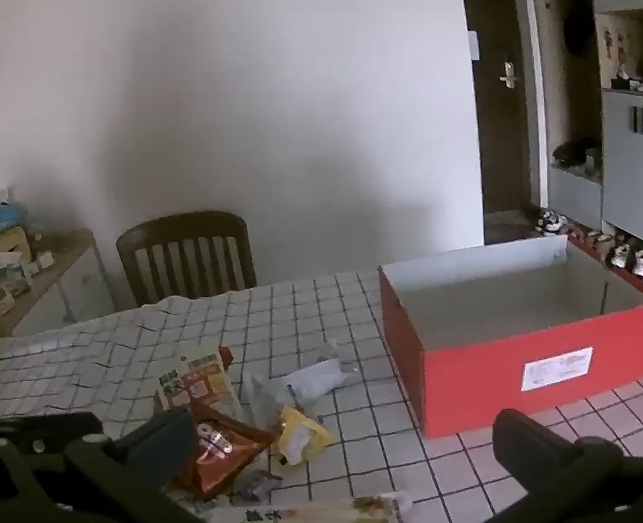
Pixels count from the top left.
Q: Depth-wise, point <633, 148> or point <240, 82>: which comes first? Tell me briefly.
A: Point <633, 148> and point <240, 82> differ in depth, and the closer of them is point <240, 82>.
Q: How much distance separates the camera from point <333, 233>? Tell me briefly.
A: The camera sees point <333, 233> at a depth of 1.47 meters.
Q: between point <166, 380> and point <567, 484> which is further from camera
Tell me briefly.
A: Between point <166, 380> and point <567, 484>, the greater distance from the camera belongs to point <166, 380>.
